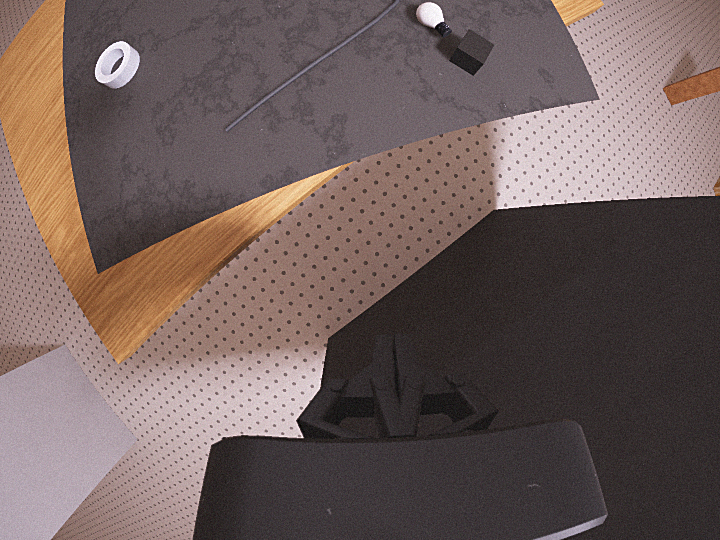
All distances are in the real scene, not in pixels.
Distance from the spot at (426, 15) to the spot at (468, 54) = 5 centimetres
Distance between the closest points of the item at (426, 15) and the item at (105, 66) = 28 centimetres
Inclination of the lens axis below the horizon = 82°
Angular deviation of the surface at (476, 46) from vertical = 90°
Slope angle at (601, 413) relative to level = 90°
